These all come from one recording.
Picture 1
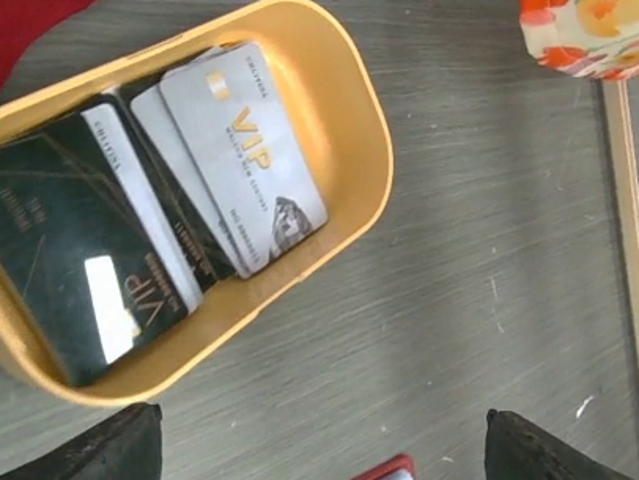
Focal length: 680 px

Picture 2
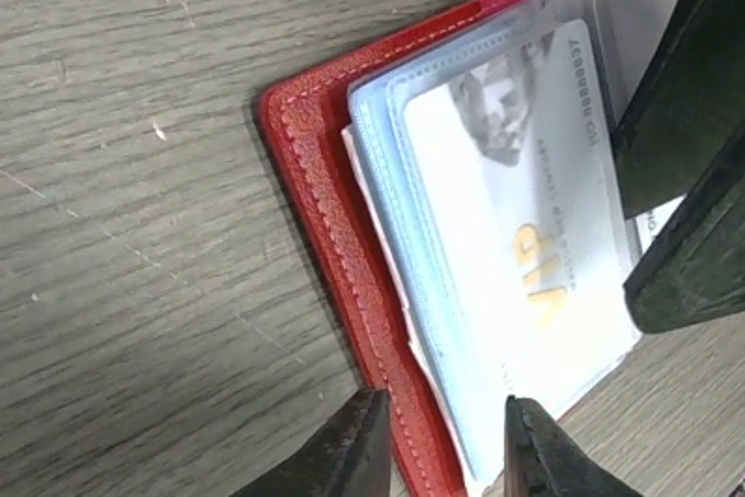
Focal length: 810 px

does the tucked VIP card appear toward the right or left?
right
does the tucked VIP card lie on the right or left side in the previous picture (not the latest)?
left
